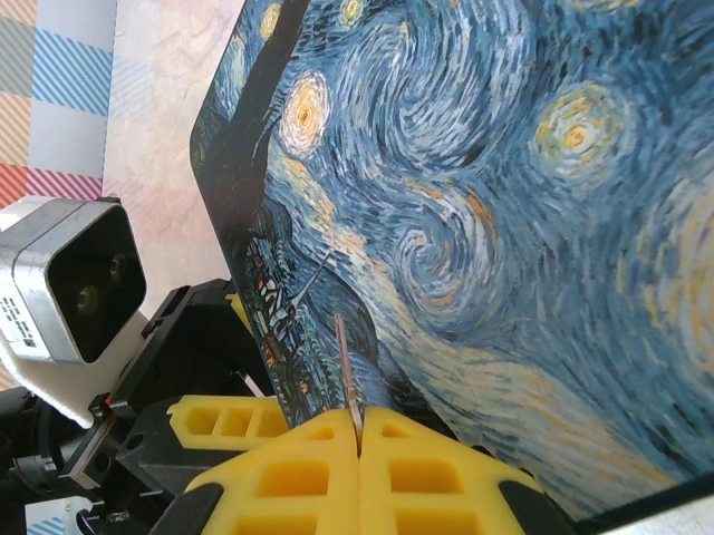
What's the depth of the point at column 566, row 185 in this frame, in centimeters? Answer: About 7.0 cm.
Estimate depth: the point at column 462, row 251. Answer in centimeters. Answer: 8.4 cm, roughly.
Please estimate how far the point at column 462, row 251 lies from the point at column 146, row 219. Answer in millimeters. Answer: approx 420 mm
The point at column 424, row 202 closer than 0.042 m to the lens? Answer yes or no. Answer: no
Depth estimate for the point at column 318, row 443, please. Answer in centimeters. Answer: About 7.6 cm.
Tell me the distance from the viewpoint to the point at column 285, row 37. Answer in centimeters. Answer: Depth: 13.0 cm.
